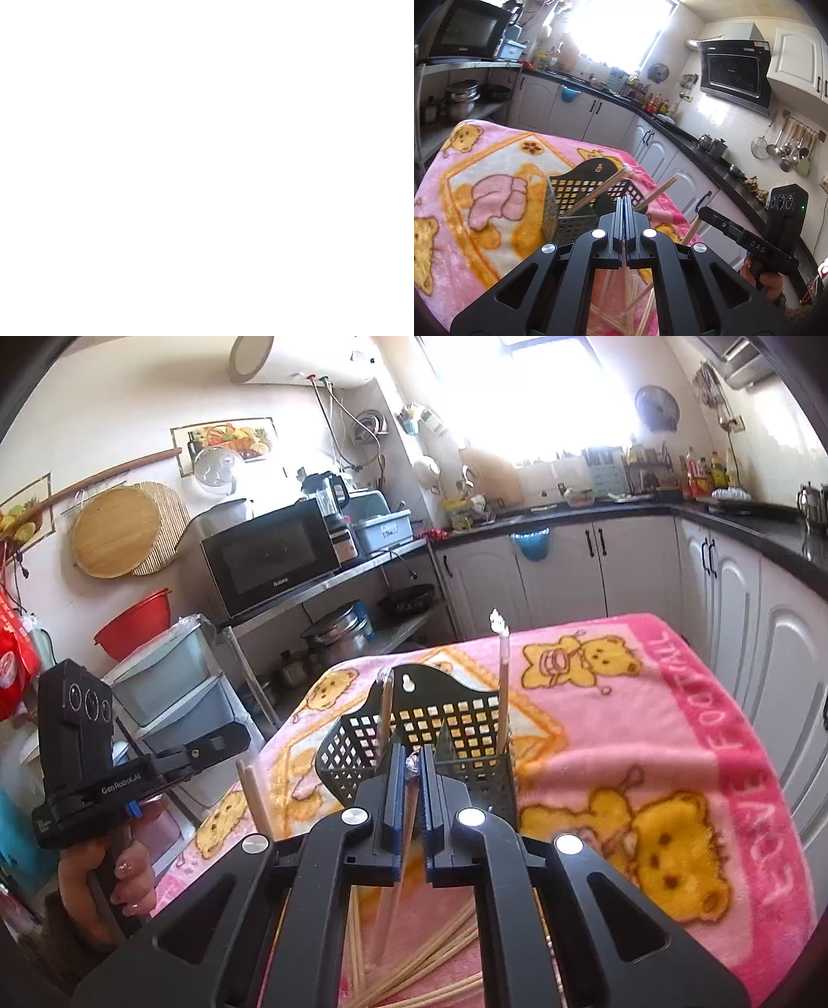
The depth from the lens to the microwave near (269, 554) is 830 millimeters.
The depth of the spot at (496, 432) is 1556 millimeters.
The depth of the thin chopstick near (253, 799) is 178 millimeters.
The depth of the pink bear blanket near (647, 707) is 324 millimeters.
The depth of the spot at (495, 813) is 258 millimeters.
